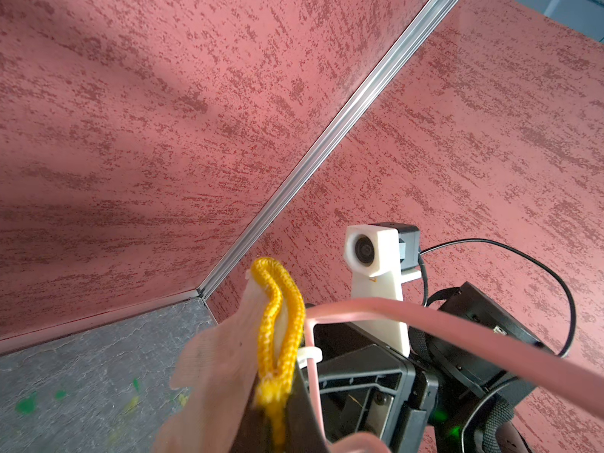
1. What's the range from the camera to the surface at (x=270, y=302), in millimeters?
100 millimeters
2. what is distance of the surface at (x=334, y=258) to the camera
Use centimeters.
63 centimeters
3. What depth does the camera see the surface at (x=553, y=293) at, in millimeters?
483 millimeters
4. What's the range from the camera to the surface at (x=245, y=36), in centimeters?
30 centimeters
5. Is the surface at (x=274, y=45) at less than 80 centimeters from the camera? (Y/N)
Y
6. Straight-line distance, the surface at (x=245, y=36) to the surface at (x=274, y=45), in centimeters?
5 centimeters
